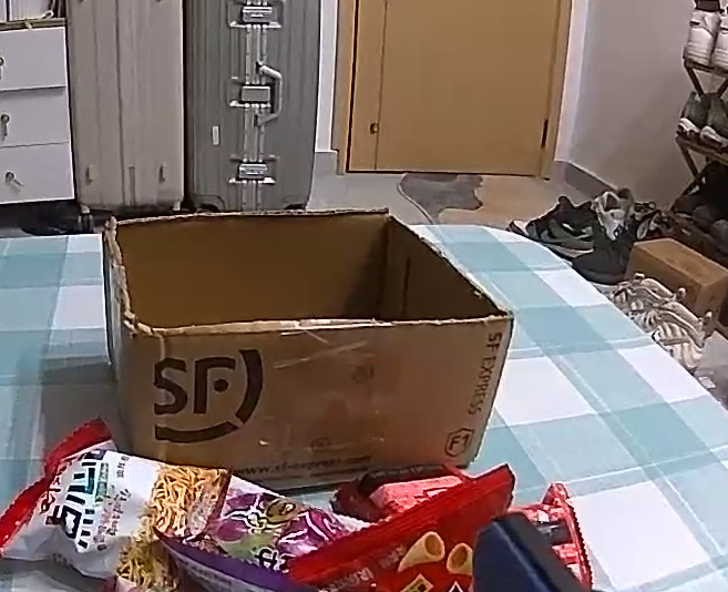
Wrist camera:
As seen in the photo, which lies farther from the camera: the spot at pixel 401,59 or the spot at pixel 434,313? The spot at pixel 401,59
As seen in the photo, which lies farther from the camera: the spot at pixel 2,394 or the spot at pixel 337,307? The spot at pixel 337,307
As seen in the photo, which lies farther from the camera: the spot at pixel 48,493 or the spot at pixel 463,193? The spot at pixel 463,193
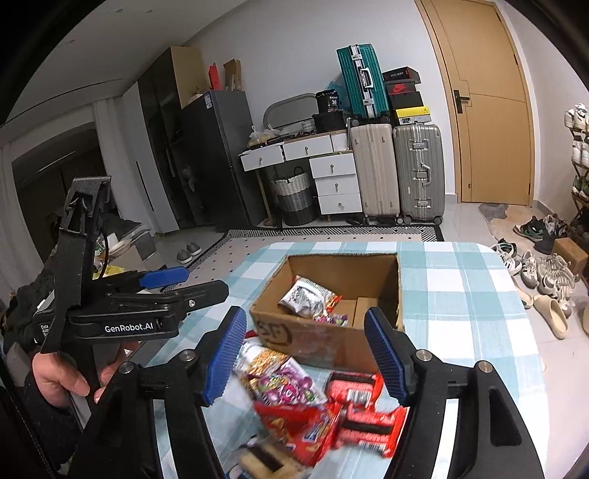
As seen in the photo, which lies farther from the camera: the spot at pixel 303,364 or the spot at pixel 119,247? The spot at pixel 119,247
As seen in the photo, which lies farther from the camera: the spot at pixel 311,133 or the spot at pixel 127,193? The spot at pixel 127,193
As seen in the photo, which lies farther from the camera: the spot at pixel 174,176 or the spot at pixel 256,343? The spot at pixel 174,176
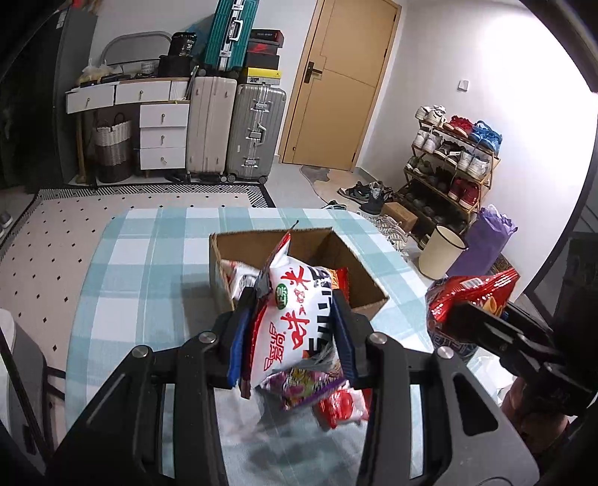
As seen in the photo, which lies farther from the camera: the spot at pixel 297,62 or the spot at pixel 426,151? The spot at pixel 297,62
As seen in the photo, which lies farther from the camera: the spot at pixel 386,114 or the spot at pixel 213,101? The spot at pixel 386,114
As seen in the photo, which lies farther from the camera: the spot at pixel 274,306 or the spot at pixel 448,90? The spot at pixel 448,90
